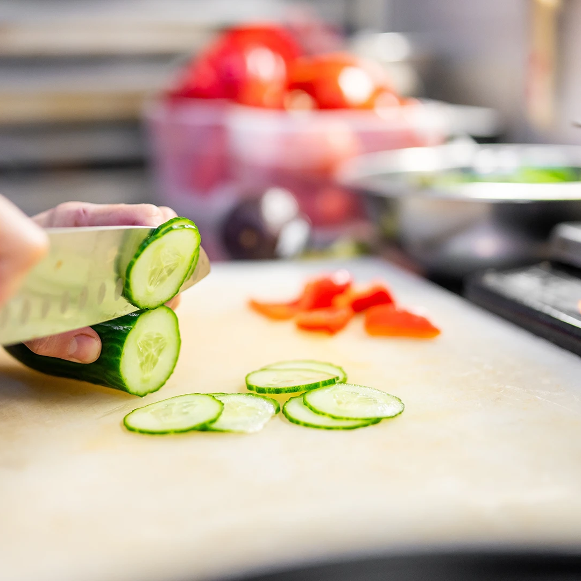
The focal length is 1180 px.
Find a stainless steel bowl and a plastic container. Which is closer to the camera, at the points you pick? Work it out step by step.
Stainless steel bowl: at (475, 207), depth ≈ 110.1 cm
Plastic container: at (273, 156), depth ≈ 140.2 cm
Depths: 110.1 < 140.2
Answer: stainless steel bowl
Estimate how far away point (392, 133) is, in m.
1.403
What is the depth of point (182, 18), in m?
1.924
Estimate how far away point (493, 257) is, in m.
1.122
